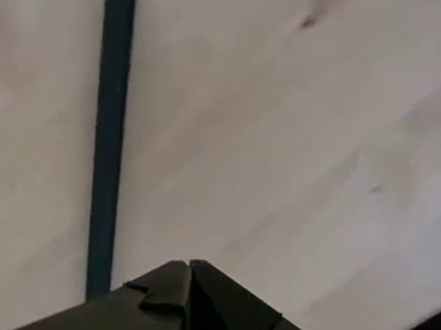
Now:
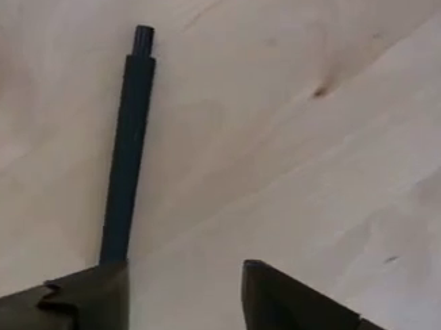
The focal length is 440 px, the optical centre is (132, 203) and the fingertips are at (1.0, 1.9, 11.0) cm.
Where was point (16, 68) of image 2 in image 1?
out of view
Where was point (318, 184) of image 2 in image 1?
[307, 118]
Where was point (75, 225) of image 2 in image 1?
[66, 171]
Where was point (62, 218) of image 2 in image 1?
[54, 165]
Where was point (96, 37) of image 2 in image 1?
out of view
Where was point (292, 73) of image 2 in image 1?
[280, 2]
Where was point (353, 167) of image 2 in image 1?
[342, 99]
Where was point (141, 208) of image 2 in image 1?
[130, 154]
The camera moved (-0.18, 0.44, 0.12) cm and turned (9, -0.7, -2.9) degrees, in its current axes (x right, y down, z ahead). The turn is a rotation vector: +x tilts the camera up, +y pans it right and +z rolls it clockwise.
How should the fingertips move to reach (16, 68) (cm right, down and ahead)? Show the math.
Same point in image 1: out of view, so can't triangulate
Depth ≈ 14.5 cm
Right of the camera = (x − centre x) × depth ÷ focal length = (16 − 132) × 14.5 ÷ 440 = -3.8 cm
Down from the camera = (y − centre y) × depth ÷ focal length = (68 − 203) × 14.5 ÷ 440 = -4.4 cm
From the fingertips = (right, down, depth) − fingertips = (-3.8, -4.4, 14.5) − (1.0, 1.9, 11.0) = (-4.8, -6.3, 3.5) cm
Between the fingers? no
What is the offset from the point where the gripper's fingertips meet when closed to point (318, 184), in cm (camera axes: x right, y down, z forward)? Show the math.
Same point in image 1: (307, 118)
Lens distortion: small
Without the rotation = (307, 118) rotated by (-9, 0.7, 2.9) degrees = (313, 197)
Parallax in y = 197 − 184 = 13 px
Pixels from centre = 197 − 203 = -6 px
Depth = (focal length × move down − pixels from centre × move ahead) ÷ parallax = (440 × 0.44 − (-6) × 0.12) ÷ 13 = (193.6 − (-0.72)) ÷ 13 = 194.32 ÷ 13 = 14.9 cm
Right of the camera = (x − centre x) × depth ÷ focal length = (318 − 132) × 14.9 ÷ 440 = 6.3 cm
Down from the camera = (y − centre y) × depth ÷ focal length = (184 − 203) × 14.9 ÷ 440 = -0.6 cm
From the fingertips = (right, down, depth) − fingertips = (6.3, -0.6, 14.9) − (1.0, 1.9, 11.0) = (5.3, -2.5, 3.9) cm
Between the fingers? no
